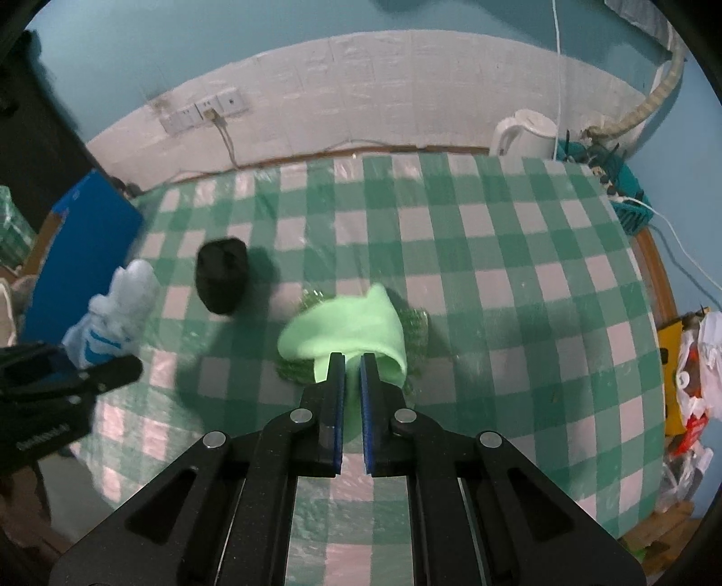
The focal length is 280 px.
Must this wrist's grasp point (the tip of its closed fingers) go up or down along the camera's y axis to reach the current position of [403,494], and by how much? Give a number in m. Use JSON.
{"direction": "down", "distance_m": 0.102}

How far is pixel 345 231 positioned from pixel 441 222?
9.0cm

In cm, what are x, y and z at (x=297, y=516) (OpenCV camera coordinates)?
(-3.7, 16.0, 14.9)

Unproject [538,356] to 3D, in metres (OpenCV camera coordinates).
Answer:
(0.149, 0.051, 0.180)

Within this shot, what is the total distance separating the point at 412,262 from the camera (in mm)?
235

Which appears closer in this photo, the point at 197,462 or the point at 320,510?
the point at 197,462

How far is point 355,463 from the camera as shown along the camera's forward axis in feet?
0.556

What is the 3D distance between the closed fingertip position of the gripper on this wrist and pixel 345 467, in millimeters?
95

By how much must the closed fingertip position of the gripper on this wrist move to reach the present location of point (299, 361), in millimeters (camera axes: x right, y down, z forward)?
(-39, 16, 77)

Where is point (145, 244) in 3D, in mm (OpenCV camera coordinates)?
(-252, -59, 274)

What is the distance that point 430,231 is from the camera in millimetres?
243

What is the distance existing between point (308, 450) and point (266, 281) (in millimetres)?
198

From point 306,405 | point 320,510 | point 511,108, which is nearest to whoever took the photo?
point 306,405

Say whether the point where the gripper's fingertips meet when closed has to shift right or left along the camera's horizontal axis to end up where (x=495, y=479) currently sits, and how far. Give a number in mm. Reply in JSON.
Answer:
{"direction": "right", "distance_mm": 34}

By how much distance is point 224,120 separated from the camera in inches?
27.59

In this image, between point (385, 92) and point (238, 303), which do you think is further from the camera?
point (385, 92)

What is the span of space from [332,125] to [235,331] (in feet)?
2.412

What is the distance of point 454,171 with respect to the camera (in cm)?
25.2

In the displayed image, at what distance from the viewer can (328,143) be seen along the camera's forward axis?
79.1 cm

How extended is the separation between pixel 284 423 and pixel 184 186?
0.348 m

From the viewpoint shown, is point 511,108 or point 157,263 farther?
point 511,108

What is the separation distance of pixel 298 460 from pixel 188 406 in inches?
7.63

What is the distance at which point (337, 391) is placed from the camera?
0.093 m

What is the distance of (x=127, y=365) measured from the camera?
131 millimetres

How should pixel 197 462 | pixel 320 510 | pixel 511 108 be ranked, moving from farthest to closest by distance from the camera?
pixel 511 108, pixel 320 510, pixel 197 462

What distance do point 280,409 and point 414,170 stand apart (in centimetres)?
25.2

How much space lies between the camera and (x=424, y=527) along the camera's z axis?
1.57 inches
